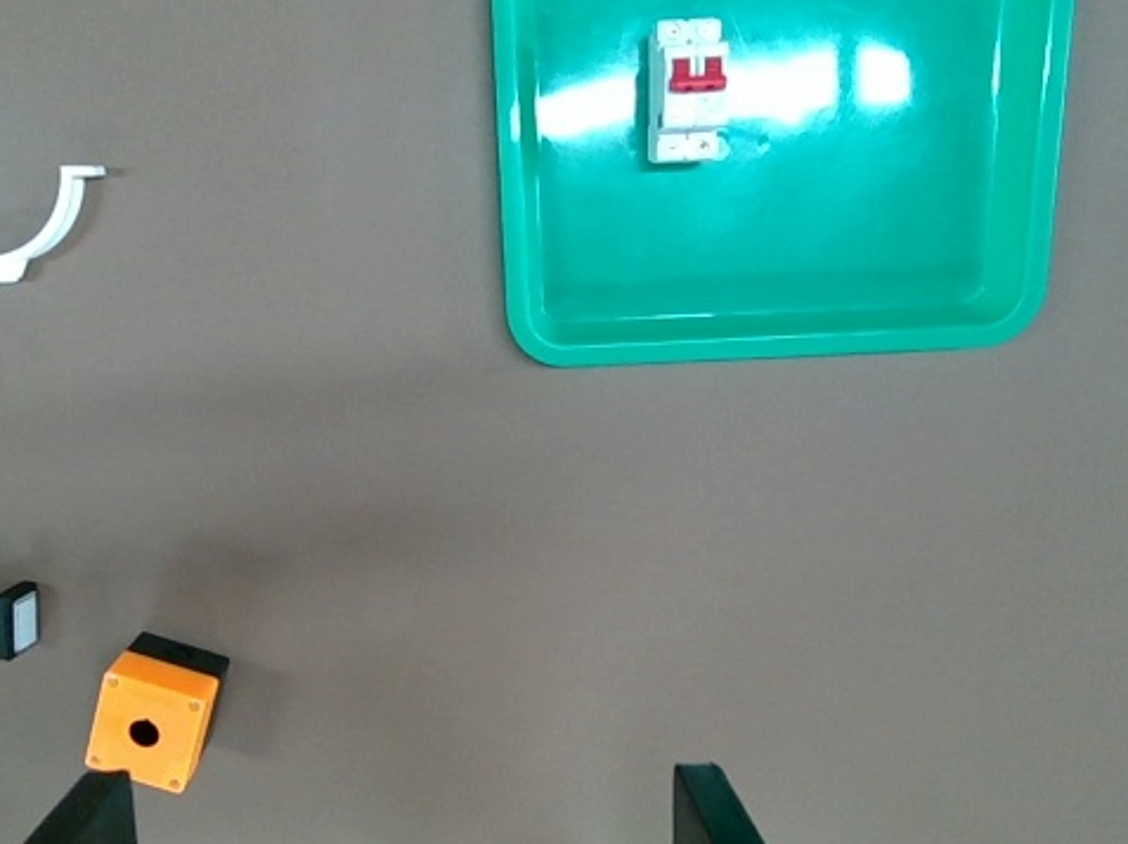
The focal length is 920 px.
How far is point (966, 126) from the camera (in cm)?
56.4
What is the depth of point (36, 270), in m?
0.621
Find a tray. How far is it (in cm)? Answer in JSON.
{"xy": [554, 164], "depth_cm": 58.3}
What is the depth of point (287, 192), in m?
0.599
